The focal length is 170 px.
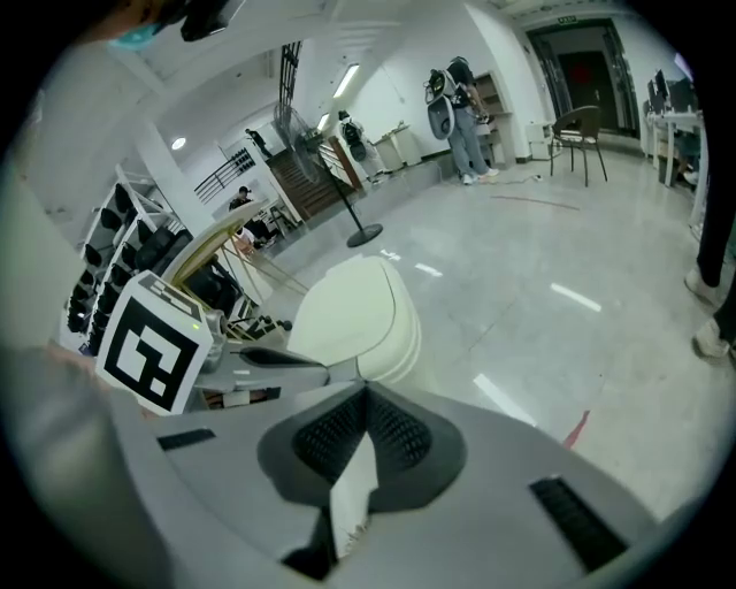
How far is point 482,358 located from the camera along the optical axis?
18.52 inches

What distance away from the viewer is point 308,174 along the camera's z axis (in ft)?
4.187

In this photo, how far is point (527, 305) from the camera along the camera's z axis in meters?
0.504

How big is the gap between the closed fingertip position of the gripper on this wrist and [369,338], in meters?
0.110

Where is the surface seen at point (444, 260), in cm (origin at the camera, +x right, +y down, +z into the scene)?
(39.8, -18.4, 90.5)

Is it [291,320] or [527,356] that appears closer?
[527,356]

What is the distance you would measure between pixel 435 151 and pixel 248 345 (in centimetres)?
393.6

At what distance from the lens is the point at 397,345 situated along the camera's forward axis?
205 millimetres

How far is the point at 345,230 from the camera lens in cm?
201.8

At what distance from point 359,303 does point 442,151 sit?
3.704m

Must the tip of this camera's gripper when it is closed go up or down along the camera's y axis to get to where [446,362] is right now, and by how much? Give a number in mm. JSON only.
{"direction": "down", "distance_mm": 172}

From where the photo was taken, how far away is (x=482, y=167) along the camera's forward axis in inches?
61.72

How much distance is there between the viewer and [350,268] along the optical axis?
1.262ft

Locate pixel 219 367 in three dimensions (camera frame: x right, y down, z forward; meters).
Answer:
(-0.125, 0.060, 0.107)

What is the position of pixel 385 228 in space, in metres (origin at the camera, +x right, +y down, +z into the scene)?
(0.136, -0.664, 1.683)

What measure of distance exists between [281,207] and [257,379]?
380.3 centimetres

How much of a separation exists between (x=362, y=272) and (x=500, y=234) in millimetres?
964

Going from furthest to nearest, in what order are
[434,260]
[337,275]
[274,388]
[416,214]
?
[416,214], [434,260], [337,275], [274,388]

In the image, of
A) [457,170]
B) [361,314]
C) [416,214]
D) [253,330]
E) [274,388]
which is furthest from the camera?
[457,170]

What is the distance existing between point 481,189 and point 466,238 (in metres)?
1.022

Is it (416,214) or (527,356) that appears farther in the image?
(416,214)

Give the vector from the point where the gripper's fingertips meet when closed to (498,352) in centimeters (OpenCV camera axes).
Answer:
(40.0, 13.1, 34.8)

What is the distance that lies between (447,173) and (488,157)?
25.37 inches

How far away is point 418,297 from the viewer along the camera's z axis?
0.799m

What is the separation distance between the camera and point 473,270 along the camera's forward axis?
0.754 m

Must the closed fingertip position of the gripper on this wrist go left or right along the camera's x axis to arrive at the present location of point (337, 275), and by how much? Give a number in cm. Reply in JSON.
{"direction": "left", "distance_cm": 7.3}

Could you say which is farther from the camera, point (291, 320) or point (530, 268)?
point (291, 320)
